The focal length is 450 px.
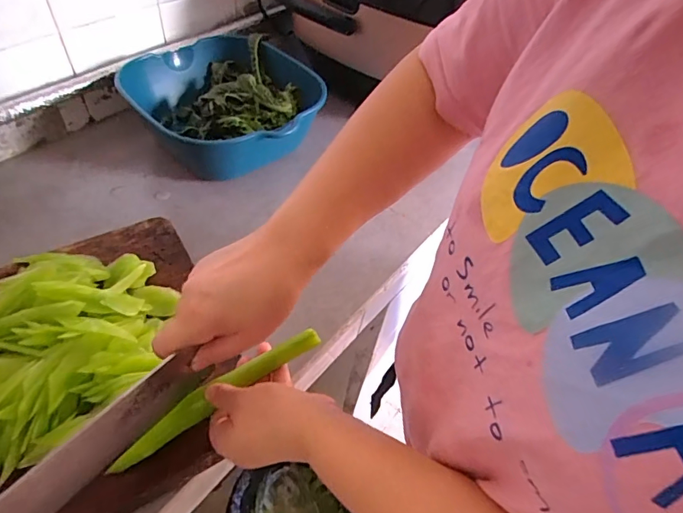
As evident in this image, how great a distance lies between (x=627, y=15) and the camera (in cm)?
19.8

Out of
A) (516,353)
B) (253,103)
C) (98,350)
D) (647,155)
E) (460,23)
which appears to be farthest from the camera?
(253,103)

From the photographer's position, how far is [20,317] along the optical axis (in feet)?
1.309

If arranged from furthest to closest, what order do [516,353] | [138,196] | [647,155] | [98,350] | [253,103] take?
[253,103], [138,196], [98,350], [516,353], [647,155]

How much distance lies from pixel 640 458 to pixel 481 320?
3.76 inches

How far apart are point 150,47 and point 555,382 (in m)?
0.721

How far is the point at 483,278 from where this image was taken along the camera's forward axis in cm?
24.0

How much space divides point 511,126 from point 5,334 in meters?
0.440

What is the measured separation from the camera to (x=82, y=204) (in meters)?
0.581

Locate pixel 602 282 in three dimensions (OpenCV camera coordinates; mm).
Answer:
(110, 11, 190)

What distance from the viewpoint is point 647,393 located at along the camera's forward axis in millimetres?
160

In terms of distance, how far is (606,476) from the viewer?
16.7 cm

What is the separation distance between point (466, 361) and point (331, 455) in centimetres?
11.2

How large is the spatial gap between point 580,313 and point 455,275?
0.085 meters

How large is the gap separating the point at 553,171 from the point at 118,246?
1.511 feet

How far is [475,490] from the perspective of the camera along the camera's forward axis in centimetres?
26.8

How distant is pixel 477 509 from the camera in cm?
25.9

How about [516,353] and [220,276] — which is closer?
[516,353]

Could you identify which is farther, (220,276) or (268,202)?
(268,202)

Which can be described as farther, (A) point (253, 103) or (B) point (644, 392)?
(A) point (253, 103)

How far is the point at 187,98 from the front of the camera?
2.273ft

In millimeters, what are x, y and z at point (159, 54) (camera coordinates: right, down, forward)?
(-264, -294, 657)

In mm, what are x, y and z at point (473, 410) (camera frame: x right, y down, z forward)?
(72, 84, 246)
